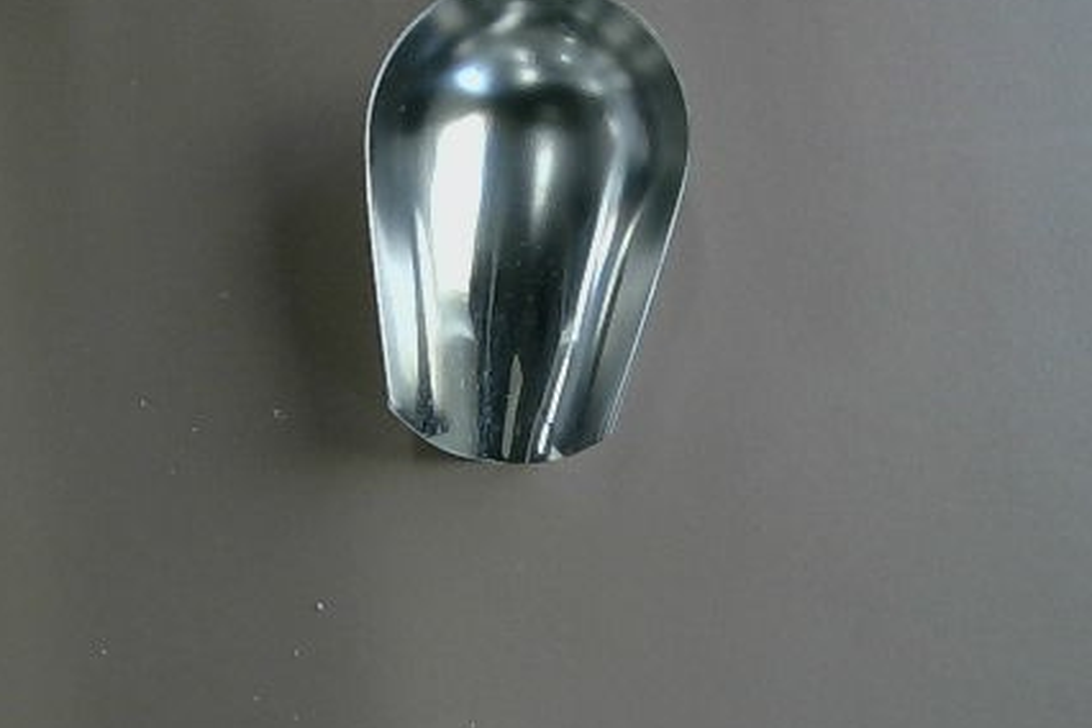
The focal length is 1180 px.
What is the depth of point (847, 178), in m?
0.393
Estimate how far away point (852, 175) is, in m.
0.393
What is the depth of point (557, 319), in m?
0.367
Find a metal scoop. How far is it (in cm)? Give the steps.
Position in the image: (529, 108)
Edges: (372, 99), (683, 99)
Size in pixels = 683 - 372 = 311 px
Physical size ~ 9.3 cm
Distance from the camera = focal length * physical size / size in pixels = 1180 * 9.3 / 311 = 35.3 cm
